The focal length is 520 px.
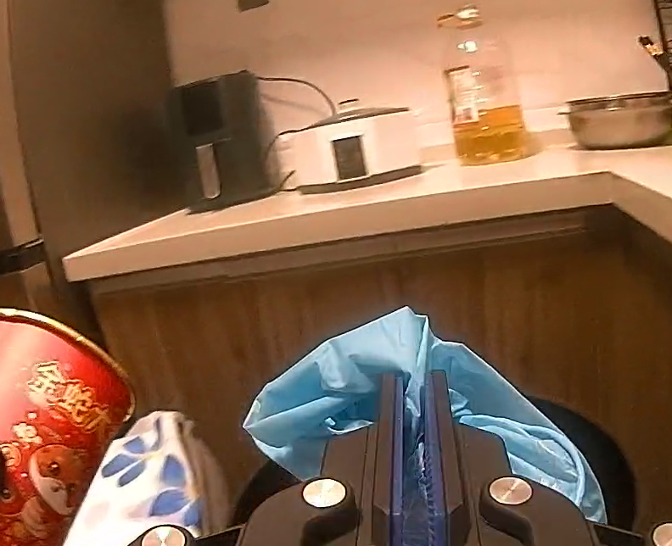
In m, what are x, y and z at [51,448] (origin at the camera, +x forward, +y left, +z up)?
(0.141, 0.091, -0.054)

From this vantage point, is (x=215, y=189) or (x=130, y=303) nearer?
(x=130, y=303)

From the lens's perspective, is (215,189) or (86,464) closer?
(86,464)

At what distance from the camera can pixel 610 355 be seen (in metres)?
0.756

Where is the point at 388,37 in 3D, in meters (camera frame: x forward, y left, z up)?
(1.230, -0.119, 0.595)

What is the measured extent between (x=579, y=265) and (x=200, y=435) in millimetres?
783

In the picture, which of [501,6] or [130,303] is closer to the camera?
[130,303]

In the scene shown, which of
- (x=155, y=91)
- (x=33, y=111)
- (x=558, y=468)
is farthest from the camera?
(x=155, y=91)

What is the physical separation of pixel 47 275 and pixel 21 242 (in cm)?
8.7

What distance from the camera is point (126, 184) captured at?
117.7cm

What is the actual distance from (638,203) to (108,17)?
1.205 metres

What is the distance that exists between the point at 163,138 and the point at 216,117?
0.259m

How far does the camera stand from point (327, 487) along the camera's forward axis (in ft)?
0.264

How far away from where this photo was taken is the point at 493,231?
2.503ft

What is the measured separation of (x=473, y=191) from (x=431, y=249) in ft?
0.373

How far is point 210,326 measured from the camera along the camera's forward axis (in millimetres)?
927

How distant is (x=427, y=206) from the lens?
2.500ft

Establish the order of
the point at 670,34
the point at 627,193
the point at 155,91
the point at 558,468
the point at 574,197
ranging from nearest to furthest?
the point at 558,468, the point at 627,193, the point at 574,197, the point at 670,34, the point at 155,91

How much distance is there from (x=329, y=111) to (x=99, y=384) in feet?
4.003

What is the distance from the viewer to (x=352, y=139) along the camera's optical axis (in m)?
1.008

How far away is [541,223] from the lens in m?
0.741

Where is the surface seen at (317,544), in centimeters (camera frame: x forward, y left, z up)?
(7.2, 0.4, -4.1)

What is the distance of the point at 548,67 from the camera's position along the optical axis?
45.57 inches
